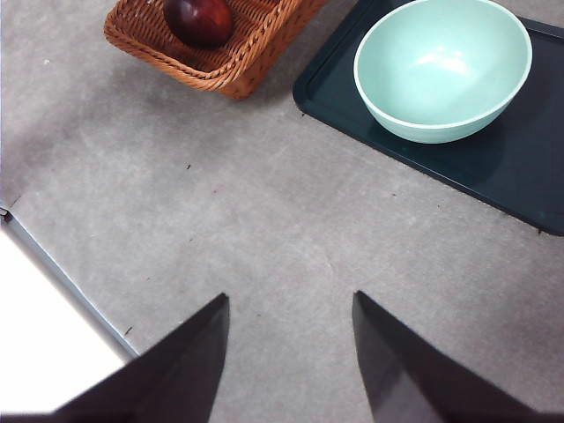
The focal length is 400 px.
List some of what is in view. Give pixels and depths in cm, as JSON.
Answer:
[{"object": "bowl", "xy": [443, 66], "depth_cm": 34.3}, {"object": "basket", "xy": [231, 61], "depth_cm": 34.0}]

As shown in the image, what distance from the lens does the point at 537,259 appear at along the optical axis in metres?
0.274

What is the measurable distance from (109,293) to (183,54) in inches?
10.40

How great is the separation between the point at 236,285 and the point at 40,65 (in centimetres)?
42.7

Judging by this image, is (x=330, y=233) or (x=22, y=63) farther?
(x=22, y=63)

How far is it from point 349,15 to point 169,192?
25.1cm

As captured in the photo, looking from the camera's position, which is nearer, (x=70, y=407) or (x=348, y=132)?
(x=70, y=407)

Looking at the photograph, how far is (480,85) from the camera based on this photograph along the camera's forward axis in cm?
32.2

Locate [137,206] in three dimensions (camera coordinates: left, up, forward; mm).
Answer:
(148, 4, 389)

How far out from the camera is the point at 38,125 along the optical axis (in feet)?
1.568

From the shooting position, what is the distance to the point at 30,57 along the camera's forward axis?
1.761ft

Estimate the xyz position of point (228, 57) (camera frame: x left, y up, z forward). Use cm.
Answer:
(6.3, 16.0, 41.6)

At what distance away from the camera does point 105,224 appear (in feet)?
1.286

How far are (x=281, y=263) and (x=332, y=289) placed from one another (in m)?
0.047

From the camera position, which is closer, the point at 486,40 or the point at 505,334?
the point at 505,334

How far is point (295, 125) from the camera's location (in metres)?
0.373

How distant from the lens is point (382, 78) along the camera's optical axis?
332 millimetres

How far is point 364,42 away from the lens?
311mm
